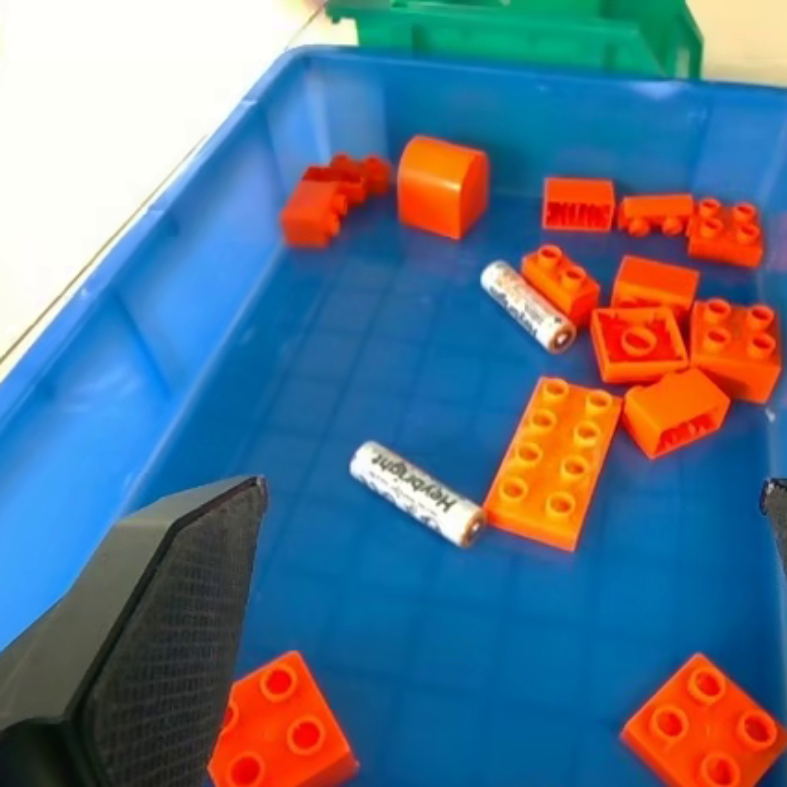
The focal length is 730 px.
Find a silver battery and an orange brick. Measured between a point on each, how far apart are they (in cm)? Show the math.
Silver battery: at (505, 285), depth: about 27.8 cm
Orange brick: at (542, 494), depth: about 22.1 cm
Gap across the image: about 7.6 cm
Depth gap = 27.8 - 22.1 = 5.7 cm
Straight-line distance = sqrt(gap across the image^2 + depth gap^2) = sqrt(7.6^2 + 5.7^2) = 9.5 cm
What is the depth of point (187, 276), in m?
0.250
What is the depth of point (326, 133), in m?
0.332
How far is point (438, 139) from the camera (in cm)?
32.6
